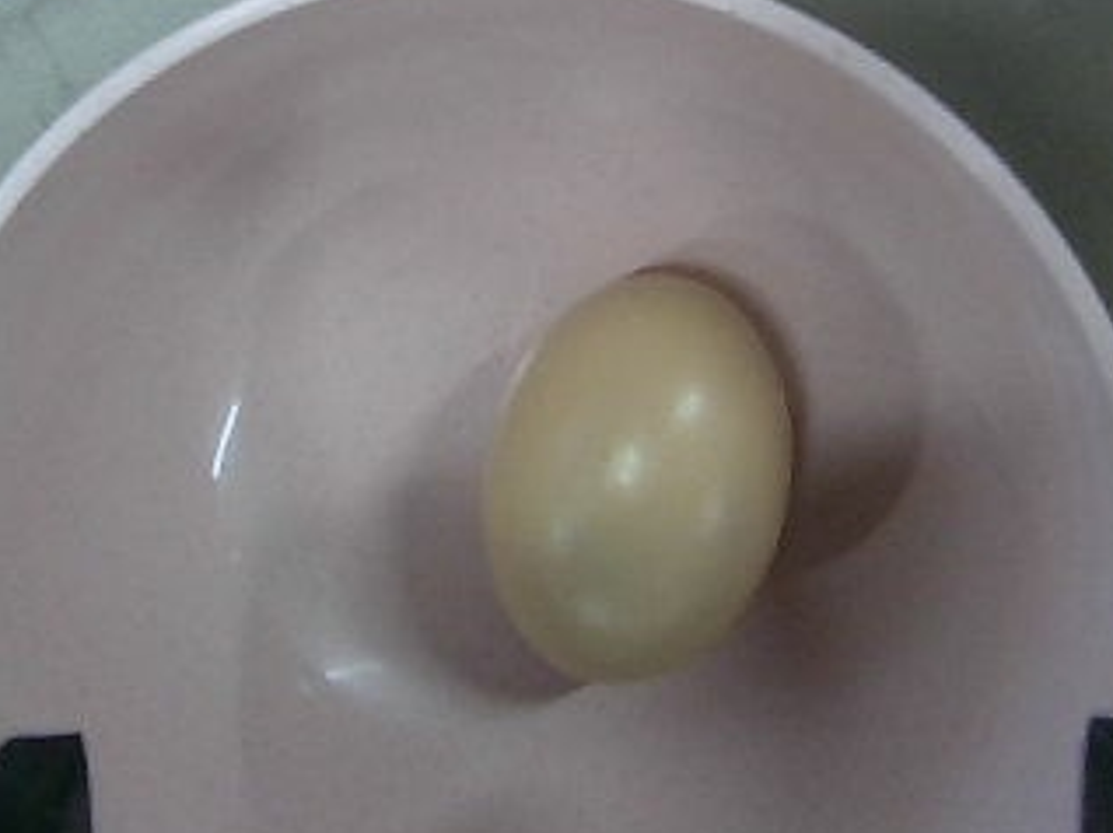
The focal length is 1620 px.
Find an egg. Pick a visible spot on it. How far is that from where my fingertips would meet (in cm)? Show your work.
Where the fingertips would meet: at (572, 770), depth ≈ 16.0 cm
Egg: at (642, 460), depth ≈ 21.8 cm
Forward = object depth - fingertip depth = 21.8 - 16.0 = 5.8 cm
Right of the fingertips ≈ 1.4 cm
Down from the fingertips ≈ -2.1 cm
Straight-line distance = √(forward² + right² + down²) = √(5.8² + 1.4² + (-2.1)²) = 6.3 cm
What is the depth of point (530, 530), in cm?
22.2
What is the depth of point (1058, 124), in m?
0.241
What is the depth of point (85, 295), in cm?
21.5
